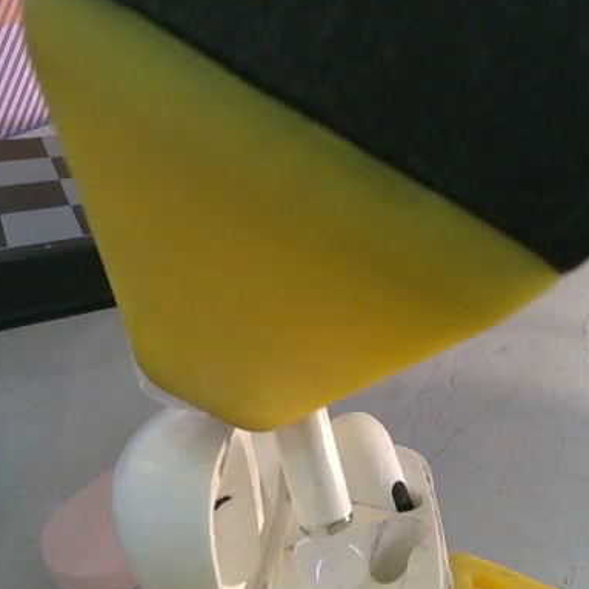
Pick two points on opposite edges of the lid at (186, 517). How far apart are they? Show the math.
True size ≈ 2.0 cm
Edges: (114, 498), (280, 542)
Size in the image = √((280 - 114)² + (542 - 498)²) = 172 px
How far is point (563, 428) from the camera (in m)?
0.326
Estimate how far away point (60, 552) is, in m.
0.216
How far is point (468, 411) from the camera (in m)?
0.329
